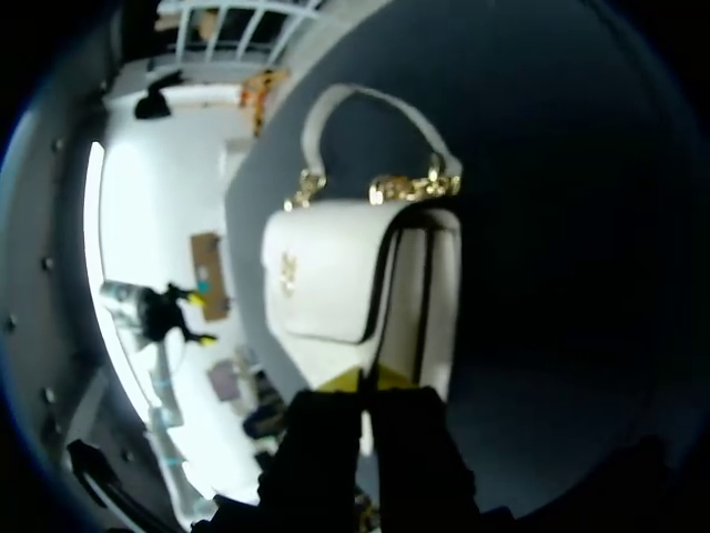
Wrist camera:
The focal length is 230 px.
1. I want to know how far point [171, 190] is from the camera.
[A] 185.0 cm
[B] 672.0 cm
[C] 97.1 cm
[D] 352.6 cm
A
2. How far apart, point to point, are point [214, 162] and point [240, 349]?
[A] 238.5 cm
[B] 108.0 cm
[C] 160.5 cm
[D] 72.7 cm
A
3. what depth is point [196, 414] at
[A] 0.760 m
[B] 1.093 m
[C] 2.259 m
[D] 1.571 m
C
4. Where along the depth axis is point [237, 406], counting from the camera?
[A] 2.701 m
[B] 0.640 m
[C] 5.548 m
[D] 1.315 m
A
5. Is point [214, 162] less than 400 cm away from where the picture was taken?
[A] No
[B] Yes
B
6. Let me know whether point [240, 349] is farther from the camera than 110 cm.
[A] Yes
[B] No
A
